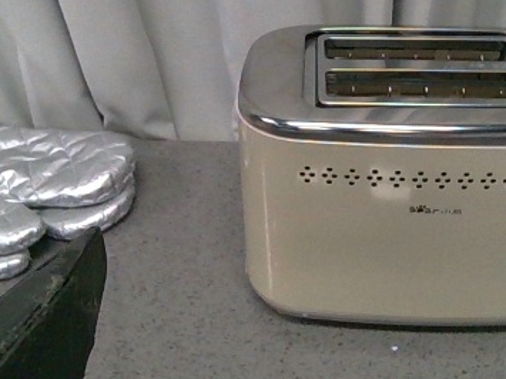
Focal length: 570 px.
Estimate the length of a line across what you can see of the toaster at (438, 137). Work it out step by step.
Real span ≈ 21.4 cm
Edges: (435, 324), (440, 29)
Apparent span = √((440 − 435)² + (324 − 29)²) = 295 px
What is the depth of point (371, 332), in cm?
41.1
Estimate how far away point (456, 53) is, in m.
0.423
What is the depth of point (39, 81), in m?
0.594
